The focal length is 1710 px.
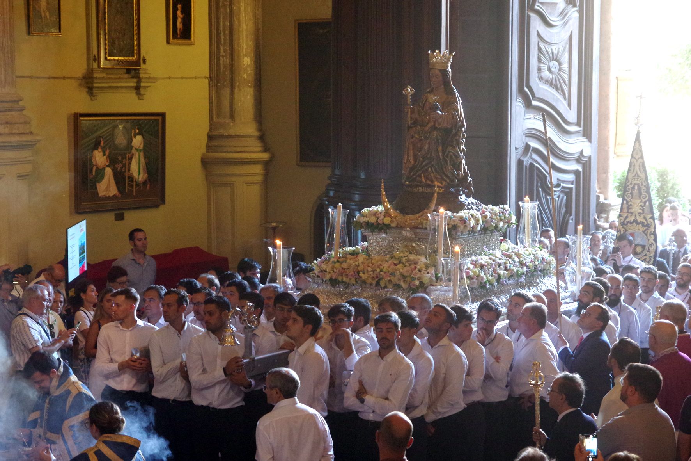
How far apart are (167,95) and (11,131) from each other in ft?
17.3

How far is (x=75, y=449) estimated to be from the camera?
9.60 m

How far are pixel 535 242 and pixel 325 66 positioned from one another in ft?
31.5

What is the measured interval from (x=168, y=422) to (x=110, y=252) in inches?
495

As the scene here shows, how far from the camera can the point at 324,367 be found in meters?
11.2

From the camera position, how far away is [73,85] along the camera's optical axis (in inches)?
925

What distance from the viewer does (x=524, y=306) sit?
494 inches

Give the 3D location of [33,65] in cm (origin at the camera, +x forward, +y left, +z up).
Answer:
(2240, 408, 215)

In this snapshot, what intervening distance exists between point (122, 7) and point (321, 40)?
443 cm

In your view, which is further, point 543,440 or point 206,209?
point 206,209

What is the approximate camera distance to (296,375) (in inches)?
387

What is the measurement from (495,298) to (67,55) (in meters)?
9.25

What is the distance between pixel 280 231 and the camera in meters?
28.3

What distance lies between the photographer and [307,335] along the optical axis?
11.3 metres

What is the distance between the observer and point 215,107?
2760 cm

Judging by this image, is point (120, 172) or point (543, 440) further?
point (120, 172)

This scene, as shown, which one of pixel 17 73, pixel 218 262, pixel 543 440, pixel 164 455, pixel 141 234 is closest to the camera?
pixel 543 440

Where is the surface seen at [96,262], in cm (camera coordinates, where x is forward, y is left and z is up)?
(2406, 349, -45)

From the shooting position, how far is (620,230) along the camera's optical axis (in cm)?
2226

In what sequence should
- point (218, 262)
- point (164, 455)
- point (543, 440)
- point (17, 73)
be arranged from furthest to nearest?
point (218, 262), point (17, 73), point (164, 455), point (543, 440)

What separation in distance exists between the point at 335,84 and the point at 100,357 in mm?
11956

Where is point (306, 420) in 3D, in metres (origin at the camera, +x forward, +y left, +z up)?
(9.48, 0.21, -1.05)

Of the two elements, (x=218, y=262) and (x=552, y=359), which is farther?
(x=218, y=262)
